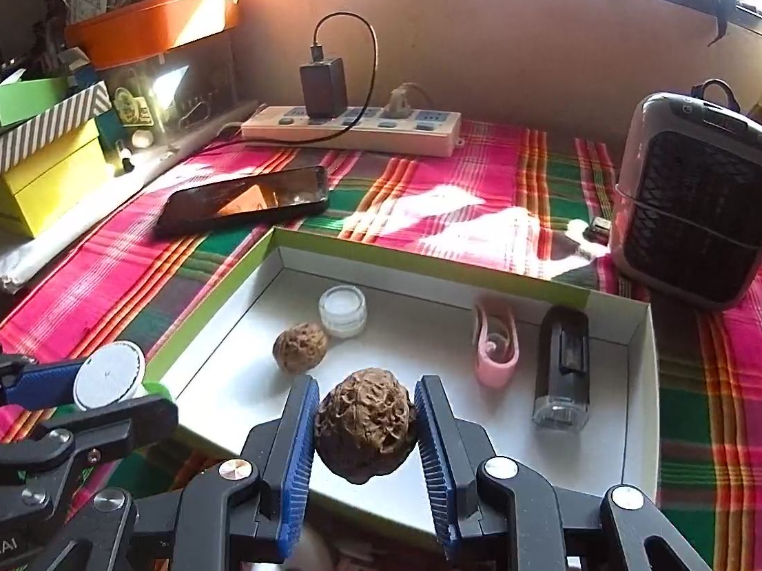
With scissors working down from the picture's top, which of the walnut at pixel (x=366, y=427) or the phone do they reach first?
The phone

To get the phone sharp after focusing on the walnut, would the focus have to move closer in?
No

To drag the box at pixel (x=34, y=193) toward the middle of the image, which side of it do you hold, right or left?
Right

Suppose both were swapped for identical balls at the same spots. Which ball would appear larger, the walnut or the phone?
The walnut

